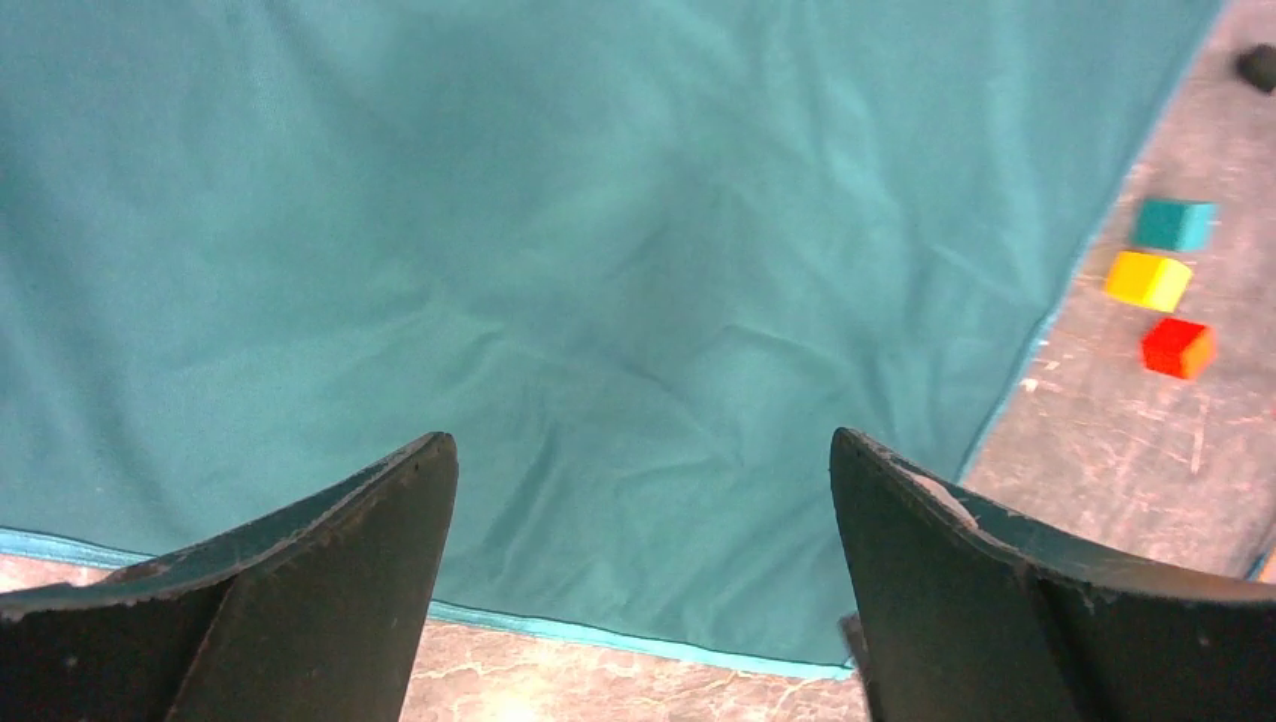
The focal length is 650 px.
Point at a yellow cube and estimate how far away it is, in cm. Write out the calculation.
Pixel: (1150, 279)
Endpoints: (1141, 306), (1155, 255)
Apparent size = √((1155 − 1141)² + (306 − 255)²) = 53 px
Physical size ≈ 2.8 cm
Distance from the camera = focal length × physical size / apparent size = 650 × 2.8 / 53 = 34.3 cm
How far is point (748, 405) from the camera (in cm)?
29.1
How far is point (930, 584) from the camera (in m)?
0.096
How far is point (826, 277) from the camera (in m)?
0.286
